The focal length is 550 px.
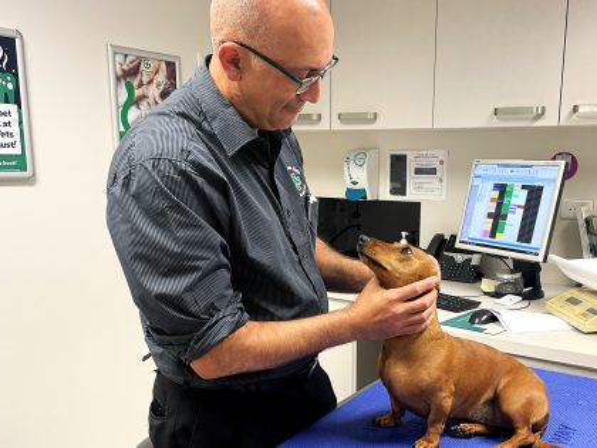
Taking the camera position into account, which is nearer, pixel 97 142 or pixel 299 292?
pixel 299 292

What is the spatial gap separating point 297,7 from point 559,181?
1274 millimetres

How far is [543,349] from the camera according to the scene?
144cm

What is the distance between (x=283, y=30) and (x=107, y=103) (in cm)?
147

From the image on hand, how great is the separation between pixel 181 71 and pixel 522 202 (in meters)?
1.51

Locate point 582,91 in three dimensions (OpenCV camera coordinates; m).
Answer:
(0.93, -0.44, 1.74)

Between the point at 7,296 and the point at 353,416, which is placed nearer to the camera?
the point at 353,416

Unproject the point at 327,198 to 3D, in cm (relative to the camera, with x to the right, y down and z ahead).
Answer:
(14, -12, 261)

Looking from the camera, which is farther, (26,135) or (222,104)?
(26,135)

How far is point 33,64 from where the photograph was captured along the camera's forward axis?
1.95 m

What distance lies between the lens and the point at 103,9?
212cm

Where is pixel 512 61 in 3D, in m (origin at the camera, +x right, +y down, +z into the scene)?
(0.74, -0.56, 1.86)

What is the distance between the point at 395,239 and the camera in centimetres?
244

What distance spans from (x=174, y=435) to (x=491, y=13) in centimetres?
167

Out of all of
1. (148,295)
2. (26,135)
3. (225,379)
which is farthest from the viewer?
(26,135)

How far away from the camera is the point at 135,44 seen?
7.36 ft

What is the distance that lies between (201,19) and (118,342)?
141 cm

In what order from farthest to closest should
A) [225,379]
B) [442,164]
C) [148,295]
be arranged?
[442,164], [225,379], [148,295]

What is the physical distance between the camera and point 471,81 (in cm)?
196

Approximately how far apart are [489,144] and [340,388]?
3.82 feet

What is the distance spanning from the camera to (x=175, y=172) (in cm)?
85

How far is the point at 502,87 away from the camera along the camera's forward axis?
1.90 meters

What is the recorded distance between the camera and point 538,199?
185 cm
